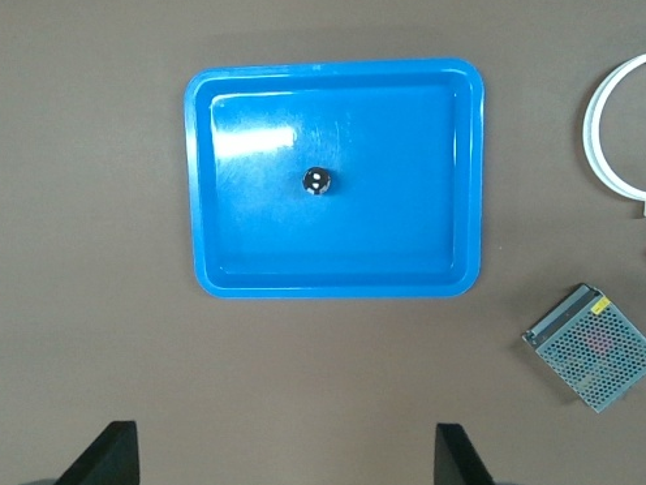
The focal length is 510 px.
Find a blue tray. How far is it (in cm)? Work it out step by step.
Position in the image: (390, 129)
Edge pixels: (189, 177), (481, 177)
Span in the image = 481 − 189 = 292 px
True span ≈ 33.4 cm
Depth = focal length × true span ÷ span in the image = 510 × 33.4 ÷ 292 = 58.3 cm
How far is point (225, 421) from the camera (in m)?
0.67
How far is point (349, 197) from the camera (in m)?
0.60
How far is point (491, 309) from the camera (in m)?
0.62
